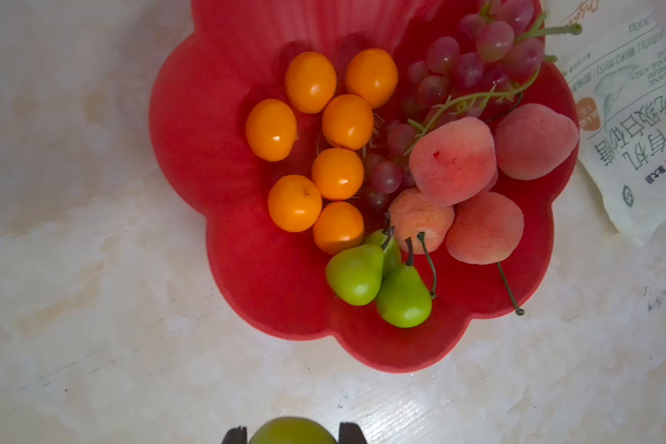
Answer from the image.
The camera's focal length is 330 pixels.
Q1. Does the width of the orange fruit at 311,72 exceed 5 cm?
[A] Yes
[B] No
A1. [B] No

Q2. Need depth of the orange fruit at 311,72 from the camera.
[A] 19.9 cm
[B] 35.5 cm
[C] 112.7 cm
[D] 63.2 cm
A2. [A] 19.9 cm

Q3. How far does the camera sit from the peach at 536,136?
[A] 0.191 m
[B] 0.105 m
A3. [A] 0.191 m

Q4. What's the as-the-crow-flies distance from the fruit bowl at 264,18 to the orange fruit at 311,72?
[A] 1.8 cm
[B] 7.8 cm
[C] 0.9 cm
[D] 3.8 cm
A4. [D] 3.8 cm

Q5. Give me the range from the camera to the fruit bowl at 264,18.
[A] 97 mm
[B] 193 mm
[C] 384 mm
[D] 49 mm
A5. [B] 193 mm

